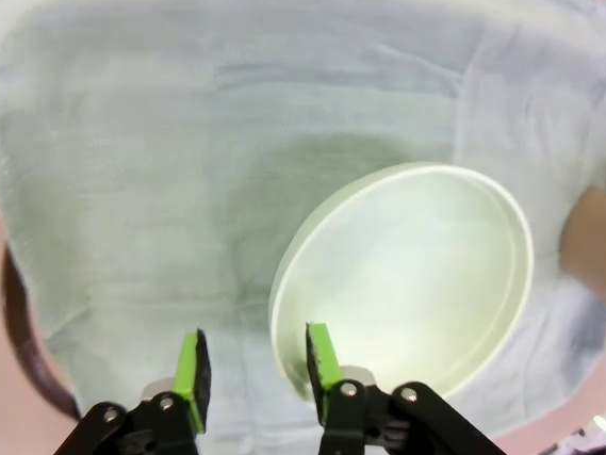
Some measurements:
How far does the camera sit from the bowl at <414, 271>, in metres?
Around 0.171 metres.

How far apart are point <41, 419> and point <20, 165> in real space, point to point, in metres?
Around 0.174 metres.

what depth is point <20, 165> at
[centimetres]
Around 12.2 centimetres.

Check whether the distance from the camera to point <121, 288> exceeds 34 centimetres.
No.

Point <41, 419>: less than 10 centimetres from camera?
No.

